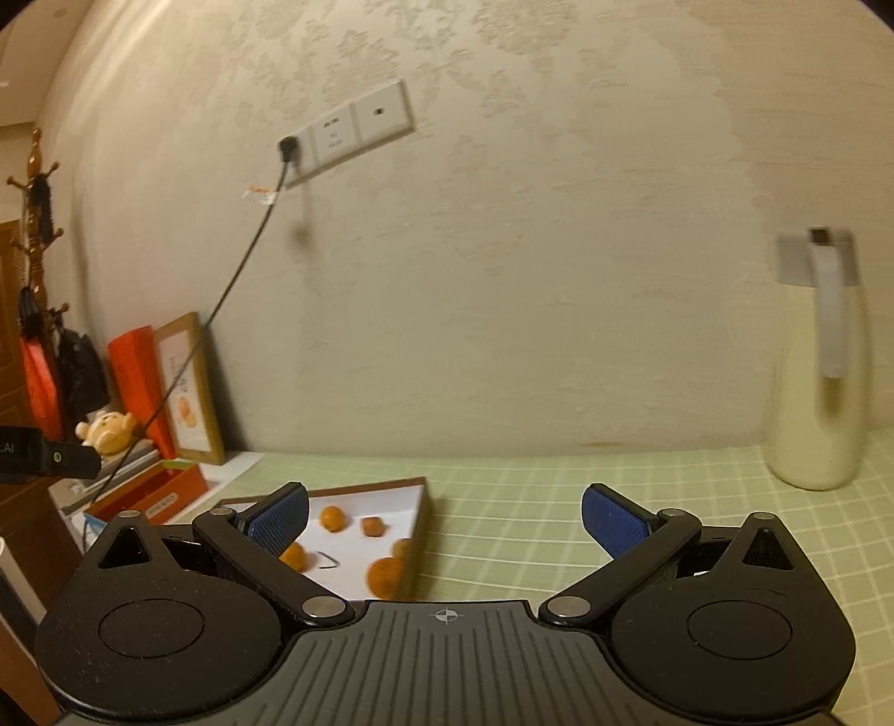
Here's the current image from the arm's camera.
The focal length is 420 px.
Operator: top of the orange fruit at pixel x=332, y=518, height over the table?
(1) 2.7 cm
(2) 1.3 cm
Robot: (1)
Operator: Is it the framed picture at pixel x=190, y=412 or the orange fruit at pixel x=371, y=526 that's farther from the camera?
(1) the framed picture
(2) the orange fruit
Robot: (1)
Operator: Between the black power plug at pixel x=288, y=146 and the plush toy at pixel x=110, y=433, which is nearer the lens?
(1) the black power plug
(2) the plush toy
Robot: (1)
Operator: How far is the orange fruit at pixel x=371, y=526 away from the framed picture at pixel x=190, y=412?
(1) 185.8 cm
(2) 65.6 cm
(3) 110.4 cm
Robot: (2)
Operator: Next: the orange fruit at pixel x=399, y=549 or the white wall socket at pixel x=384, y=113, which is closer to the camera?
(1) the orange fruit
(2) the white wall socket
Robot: (1)
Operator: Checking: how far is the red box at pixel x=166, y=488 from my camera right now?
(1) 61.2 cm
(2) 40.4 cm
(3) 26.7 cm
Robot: (1)
